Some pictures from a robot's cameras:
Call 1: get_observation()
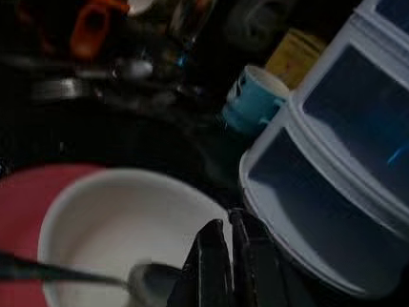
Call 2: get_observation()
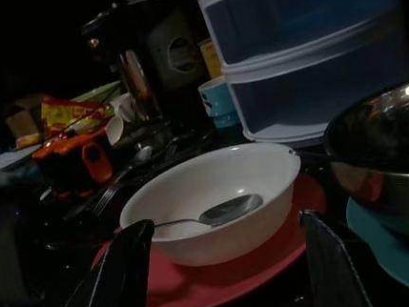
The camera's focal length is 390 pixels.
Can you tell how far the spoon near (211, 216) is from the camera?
About 34.8 cm.
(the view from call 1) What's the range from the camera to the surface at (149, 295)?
It's roughly 22.4 cm from the lens.
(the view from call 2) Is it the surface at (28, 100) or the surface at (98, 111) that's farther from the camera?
the surface at (28, 100)
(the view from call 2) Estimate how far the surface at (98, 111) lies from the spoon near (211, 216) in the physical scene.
Roughly 56.4 cm.
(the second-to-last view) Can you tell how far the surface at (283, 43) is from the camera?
I'd say 57.1 cm.
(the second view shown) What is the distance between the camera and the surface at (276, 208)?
I'd estimate 25.7 cm.
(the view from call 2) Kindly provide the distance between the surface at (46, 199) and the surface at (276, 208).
Best guess: 52.9 cm.
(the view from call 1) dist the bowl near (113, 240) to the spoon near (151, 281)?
About 3.9 cm, straight-line.
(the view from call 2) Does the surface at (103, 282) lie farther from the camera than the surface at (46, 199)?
no
